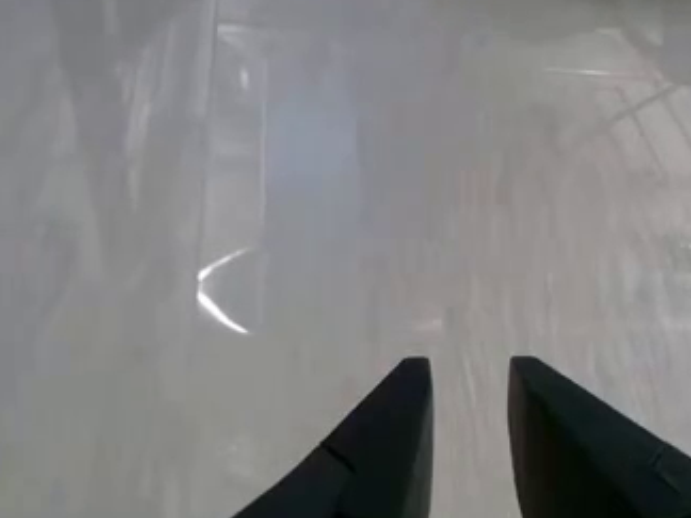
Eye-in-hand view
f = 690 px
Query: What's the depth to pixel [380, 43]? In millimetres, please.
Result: Somewhere near 355 mm.
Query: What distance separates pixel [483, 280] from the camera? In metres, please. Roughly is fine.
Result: Its depth is about 0.26 m.
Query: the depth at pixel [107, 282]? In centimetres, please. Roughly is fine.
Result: Somewhere near 24 cm.
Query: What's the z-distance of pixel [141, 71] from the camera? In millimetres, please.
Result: Maybe 316 mm.
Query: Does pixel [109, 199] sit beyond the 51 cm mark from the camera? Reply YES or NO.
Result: NO.
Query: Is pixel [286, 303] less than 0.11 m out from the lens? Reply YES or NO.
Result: NO.
